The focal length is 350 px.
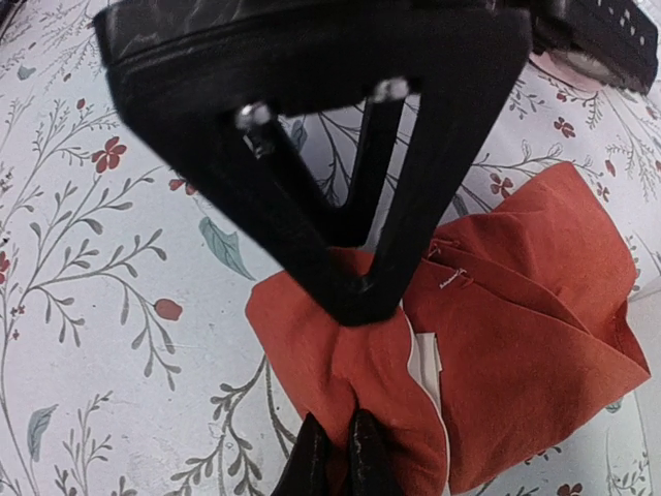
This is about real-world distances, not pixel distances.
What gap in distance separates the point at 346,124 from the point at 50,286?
0.149m

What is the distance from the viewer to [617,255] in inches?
4.80

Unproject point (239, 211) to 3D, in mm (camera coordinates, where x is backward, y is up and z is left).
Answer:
(-62, 6, 17)

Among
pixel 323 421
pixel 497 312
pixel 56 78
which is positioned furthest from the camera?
pixel 56 78

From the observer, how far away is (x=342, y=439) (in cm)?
8.1

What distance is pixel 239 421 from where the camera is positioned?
0.342ft

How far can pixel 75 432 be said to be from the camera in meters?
0.094

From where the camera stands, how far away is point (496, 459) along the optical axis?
0.308 feet

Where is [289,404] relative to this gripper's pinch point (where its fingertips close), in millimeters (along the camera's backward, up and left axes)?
(-15, 0, 15)

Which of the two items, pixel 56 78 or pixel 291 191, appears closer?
pixel 291 191

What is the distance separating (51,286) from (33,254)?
0.021 m

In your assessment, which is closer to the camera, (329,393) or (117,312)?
(329,393)

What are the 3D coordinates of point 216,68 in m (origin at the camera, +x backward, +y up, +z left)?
(-0.042, 0.024, 0.016)

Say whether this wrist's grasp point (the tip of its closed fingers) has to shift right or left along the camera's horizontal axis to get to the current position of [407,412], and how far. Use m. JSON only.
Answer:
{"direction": "right", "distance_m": 0.019}

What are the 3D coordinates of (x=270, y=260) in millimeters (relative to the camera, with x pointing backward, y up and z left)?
(-127, -6, 23)

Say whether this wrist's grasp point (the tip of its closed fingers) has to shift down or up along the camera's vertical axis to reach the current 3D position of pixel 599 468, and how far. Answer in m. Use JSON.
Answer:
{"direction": "down", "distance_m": 0.046}

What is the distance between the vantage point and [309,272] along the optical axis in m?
0.079

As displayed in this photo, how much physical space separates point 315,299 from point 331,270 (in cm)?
1.1

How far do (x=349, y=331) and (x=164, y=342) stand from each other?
6.7 centimetres

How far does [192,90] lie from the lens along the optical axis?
4.3cm

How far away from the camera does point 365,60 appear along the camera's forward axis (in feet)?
0.146

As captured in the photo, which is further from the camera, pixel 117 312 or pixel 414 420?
pixel 117 312

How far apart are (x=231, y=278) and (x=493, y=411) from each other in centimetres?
10.1

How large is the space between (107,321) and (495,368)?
138mm

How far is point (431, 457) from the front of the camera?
0.079 m

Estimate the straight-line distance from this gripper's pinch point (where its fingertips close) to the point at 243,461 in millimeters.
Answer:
37

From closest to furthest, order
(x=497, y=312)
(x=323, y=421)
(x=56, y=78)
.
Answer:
1. (x=323, y=421)
2. (x=497, y=312)
3. (x=56, y=78)
